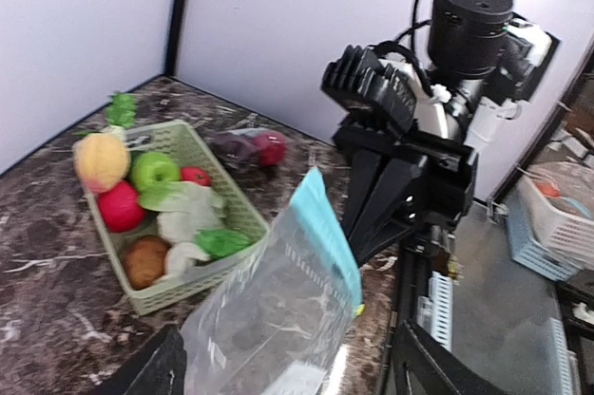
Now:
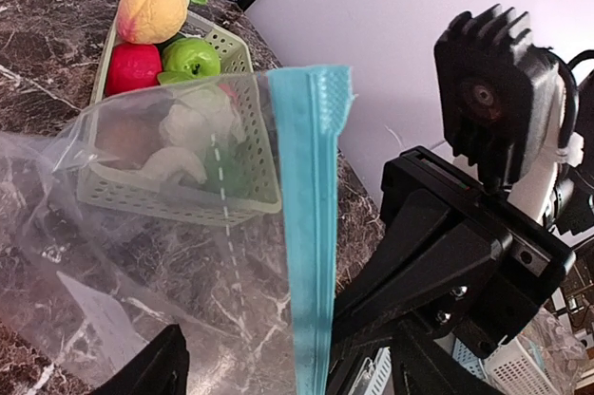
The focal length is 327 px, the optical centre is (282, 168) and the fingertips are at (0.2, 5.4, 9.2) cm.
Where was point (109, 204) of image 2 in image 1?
[161, 305]
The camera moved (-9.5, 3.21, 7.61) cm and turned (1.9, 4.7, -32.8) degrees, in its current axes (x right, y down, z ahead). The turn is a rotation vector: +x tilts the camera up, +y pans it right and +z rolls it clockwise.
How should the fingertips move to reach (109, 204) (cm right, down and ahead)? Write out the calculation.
In image 1: (161, 305)
Lens distortion: too large to triangulate
Depth ≈ 28.5 cm
Right of the camera ≈ -16.8 cm
Down from the camera ≈ 3.5 cm
From the fingertips = (right, down, depth) − fingertips = (-16.8, 3.5, 28.5) − (0.2, 5.4, 9.2) = (-17.0, -1.9, 19.3) cm
Would the fingertips close on that exact spot? no
